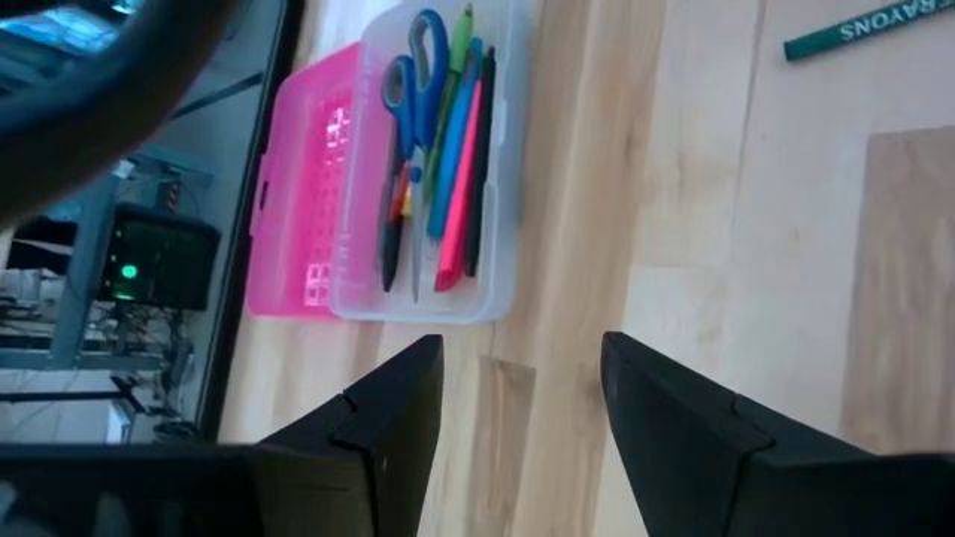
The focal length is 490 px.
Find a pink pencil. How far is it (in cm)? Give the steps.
Position in the image: (452, 245)
Endpoints: (448, 290), (475, 87)
Apparent size = √((475 − 448)² + (290 − 87)²) = 205 px
Actual size ≈ 12.8 cm
Depth = focal length × actual size ÷ apparent size = 490 × 12.8 ÷ 205 = 30.6 cm
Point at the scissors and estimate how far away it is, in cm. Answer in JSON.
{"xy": [412, 84], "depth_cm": 32.1}
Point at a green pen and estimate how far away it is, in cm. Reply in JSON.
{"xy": [881, 21], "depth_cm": 18.4}
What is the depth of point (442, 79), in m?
0.30
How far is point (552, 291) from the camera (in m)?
0.26
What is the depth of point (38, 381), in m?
2.50
